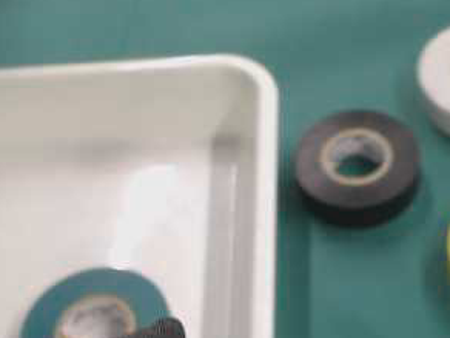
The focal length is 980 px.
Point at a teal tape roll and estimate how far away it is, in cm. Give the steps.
Position in the image: (97, 306)
Opposite edges: (22, 329), (154, 286)
Size in the image = √((154 − 22)² + (329 − 286)²) = 139 px
Real size ≈ 6.6 cm
Distance from the camera = focal length × real size ÷ size in the image = 980 × 6.6 ÷ 139 = 46.5 cm
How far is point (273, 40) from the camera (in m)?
0.594
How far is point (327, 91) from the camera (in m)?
0.570
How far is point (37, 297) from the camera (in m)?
0.500
